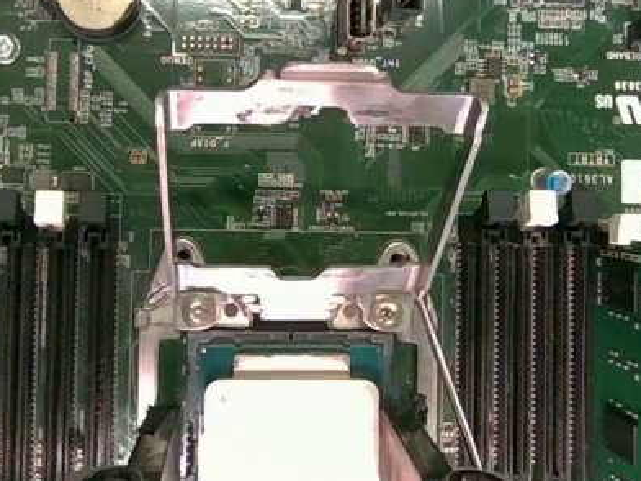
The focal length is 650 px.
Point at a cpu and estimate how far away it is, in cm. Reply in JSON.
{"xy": [285, 454], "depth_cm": 14.8}
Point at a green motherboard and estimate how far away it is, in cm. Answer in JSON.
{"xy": [260, 182], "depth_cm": 16.7}
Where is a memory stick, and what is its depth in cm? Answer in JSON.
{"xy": [638, 365], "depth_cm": 14.6}
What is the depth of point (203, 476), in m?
0.150
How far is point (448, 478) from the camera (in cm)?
10.5
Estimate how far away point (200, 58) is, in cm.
16.8
